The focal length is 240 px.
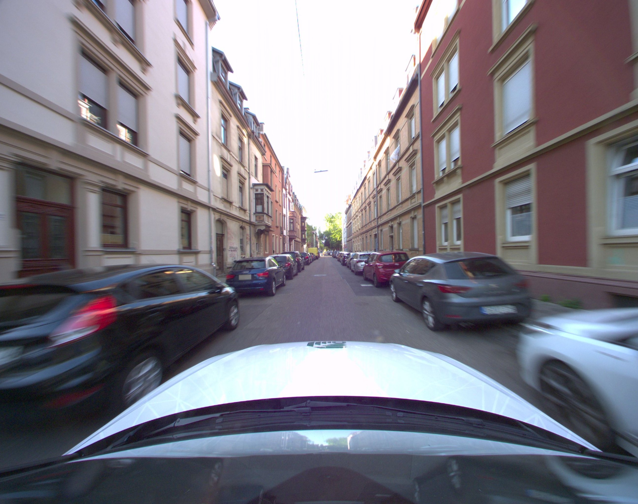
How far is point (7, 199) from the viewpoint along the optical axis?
185 inches

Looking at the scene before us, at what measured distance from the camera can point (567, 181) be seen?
5.69m

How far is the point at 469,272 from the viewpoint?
4.27 metres

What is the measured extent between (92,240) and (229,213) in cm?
910

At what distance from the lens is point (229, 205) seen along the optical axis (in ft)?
51.5

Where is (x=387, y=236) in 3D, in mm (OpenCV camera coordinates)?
(5964, -1337, 22423)

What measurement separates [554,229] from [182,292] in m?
8.35

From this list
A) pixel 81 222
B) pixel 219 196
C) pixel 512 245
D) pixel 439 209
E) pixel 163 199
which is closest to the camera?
pixel 81 222

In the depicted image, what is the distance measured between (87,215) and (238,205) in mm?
11251

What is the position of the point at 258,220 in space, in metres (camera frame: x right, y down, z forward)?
(-5.70, -2.58, 20.82)

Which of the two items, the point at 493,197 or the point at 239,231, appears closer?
the point at 493,197

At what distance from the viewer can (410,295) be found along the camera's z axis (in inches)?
218

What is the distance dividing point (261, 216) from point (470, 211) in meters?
16.0

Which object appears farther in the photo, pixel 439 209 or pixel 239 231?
pixel 239 231

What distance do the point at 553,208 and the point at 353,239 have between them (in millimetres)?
42656

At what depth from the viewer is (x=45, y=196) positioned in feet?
20.4

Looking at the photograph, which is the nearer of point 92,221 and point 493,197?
point 92,221

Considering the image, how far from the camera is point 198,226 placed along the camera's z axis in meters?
11.8

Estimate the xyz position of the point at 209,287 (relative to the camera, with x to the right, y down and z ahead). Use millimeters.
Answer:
(-1970, 637, 4135)

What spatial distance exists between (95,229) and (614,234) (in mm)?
12369

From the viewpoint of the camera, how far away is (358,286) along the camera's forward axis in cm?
999

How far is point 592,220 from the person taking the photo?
5.21m

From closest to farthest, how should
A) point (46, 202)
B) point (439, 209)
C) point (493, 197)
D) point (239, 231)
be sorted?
point (46, 202)
point (493, 197)
point (439, 209)
point (239, 231)
